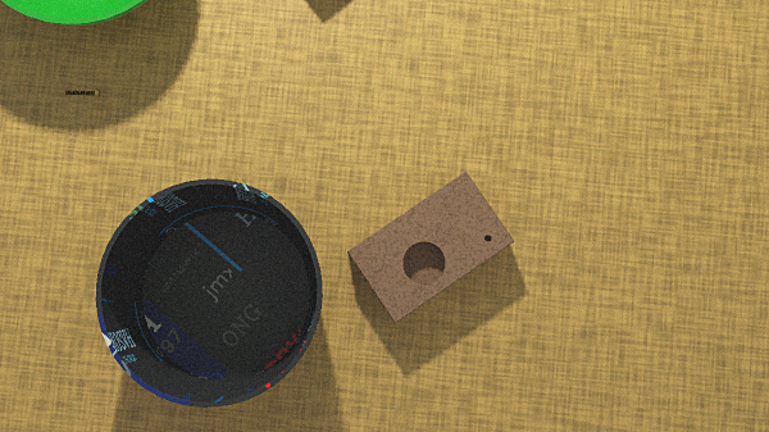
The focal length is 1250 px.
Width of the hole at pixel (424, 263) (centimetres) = 2.6
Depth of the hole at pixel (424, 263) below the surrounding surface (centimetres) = 1.3
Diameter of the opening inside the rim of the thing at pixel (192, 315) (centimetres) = 12.0
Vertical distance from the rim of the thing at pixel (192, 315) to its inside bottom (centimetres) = 8.4
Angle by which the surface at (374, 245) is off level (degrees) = 0
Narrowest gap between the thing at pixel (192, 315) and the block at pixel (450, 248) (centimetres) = 2.1
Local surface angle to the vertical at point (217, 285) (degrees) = 90
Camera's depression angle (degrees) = 85
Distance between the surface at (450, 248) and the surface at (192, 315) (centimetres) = 16.6
